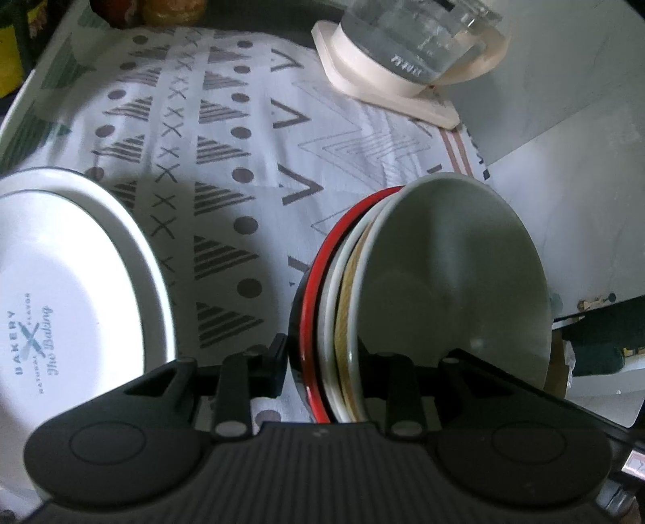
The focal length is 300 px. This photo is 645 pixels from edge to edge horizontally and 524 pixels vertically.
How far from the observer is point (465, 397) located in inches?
2.65

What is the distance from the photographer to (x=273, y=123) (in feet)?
0.838

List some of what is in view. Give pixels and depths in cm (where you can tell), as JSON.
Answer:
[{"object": "glass kettle", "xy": [407, 36]}, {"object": "white plate", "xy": [72, 290], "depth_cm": 14.5}, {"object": "red-rimmed bowl", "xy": [312, 322], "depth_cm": 11.4}, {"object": "patterned cloth", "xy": [226, 161], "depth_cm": 22.5}]

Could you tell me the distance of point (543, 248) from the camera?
779 mm

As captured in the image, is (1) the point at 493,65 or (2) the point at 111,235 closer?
(2) the point at 111,235

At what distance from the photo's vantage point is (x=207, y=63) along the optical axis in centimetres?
24.3

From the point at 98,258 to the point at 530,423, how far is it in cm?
21.7

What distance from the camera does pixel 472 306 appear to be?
18.4 cm

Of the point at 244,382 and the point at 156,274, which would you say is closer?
the point at 244,382

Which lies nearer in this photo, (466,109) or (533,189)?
(466,109)

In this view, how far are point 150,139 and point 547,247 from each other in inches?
41.19

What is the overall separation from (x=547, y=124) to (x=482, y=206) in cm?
91.4

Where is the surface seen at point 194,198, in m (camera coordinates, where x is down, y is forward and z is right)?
(-0.052, 0.205, -0.092)

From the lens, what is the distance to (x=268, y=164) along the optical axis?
9.49 inches

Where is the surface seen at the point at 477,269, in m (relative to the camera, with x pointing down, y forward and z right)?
(0.001, 0.174, 0.102)

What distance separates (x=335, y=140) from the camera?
11.01 inches

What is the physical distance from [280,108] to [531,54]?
1.955 ft

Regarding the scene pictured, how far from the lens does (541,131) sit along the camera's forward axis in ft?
2.287
